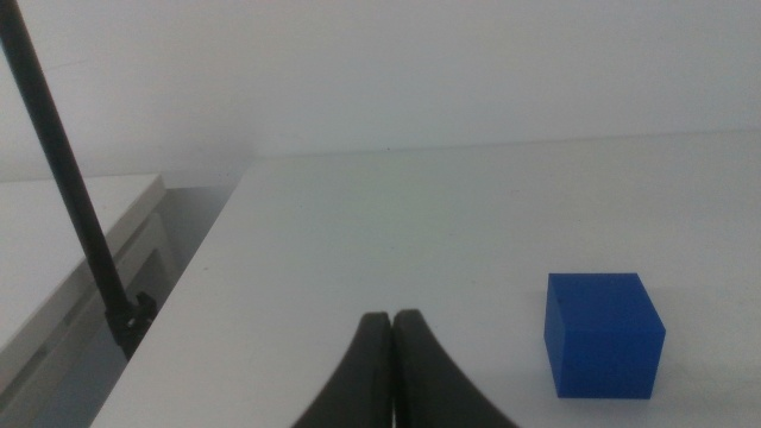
- how far the black pole at (127, 316) from gripper fingers
In cm, please.
- Approximately 41.8 cm.
- Estimate how much forward motion is left before the fingertips come level with the blue cube at (603, 326). In cm, please.
- About 14.1 cm along the axis.
